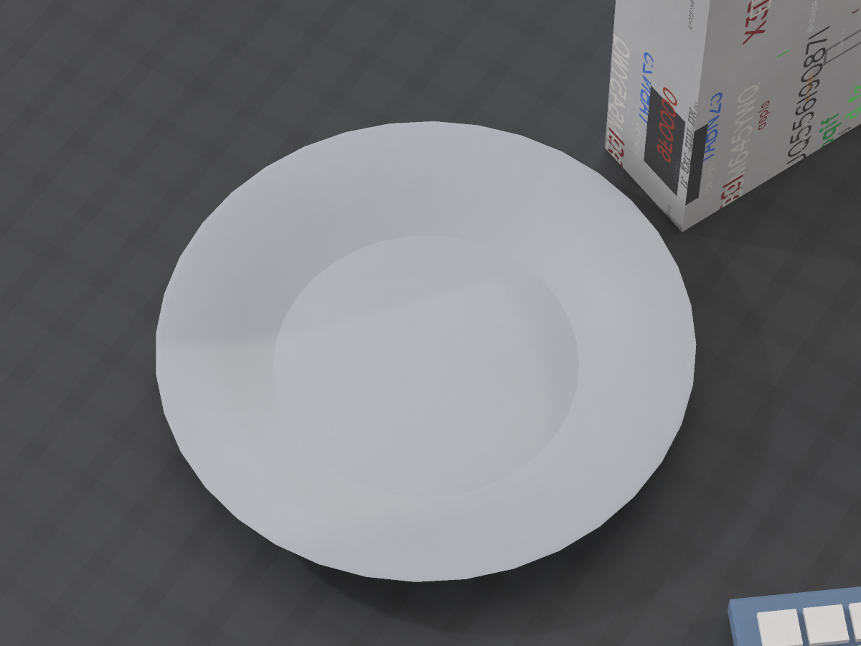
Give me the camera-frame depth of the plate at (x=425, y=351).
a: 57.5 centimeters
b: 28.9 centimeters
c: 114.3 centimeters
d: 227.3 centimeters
c
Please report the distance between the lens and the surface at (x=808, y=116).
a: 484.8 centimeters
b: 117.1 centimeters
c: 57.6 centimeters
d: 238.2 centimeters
b
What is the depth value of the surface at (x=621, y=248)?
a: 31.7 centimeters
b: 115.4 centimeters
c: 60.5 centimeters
b
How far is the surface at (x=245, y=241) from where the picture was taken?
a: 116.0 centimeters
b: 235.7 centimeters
a
